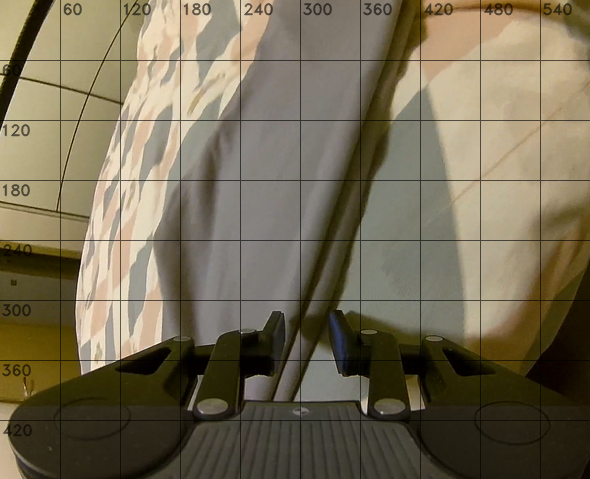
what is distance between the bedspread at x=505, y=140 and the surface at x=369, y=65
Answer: approx. 8.9 cm
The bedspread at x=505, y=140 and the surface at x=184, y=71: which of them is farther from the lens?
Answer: the surface at x=184, y=71
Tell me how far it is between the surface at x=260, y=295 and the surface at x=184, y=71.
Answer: approx. 49.6 cm
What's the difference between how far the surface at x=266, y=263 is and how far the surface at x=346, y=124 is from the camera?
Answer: approx. 3.6 cm
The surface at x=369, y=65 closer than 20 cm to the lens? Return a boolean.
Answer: true
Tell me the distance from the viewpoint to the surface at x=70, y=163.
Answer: approx. 161.2 cm
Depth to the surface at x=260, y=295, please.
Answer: approx. 19.3 cm
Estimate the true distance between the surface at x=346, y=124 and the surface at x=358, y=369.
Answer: approx. 12.7 cm
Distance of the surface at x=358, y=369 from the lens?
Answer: approx. 9.2 cm
